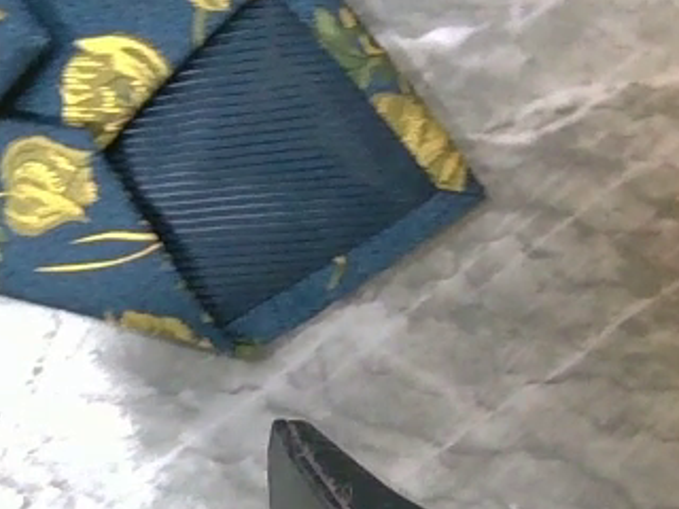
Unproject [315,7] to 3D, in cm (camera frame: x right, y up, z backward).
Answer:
(-0.5, 4.2, -16.3)

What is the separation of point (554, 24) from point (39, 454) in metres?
0.125

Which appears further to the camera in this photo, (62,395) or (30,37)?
(62,395)

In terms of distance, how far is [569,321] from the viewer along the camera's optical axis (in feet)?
0.557

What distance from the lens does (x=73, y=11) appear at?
0.163 m

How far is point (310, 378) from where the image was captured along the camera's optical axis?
0.570ft

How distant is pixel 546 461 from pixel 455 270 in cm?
3.8

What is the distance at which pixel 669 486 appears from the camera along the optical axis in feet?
0.560

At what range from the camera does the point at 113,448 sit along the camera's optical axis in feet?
0.584

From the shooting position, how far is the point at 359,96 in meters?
0.164

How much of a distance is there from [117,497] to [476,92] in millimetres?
102

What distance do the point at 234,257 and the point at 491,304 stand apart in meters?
0.046

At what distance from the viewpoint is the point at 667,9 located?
16.4 centimetres

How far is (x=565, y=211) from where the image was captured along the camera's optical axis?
0.552 ft

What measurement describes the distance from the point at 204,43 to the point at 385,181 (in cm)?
4.0

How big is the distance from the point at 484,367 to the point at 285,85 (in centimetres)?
6.1

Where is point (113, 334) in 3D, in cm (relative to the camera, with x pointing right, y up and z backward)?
(-4.4, -1.6, -17.6)

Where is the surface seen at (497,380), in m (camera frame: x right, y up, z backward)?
(0.027, -0.023, -0.171)

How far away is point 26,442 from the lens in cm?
18.0
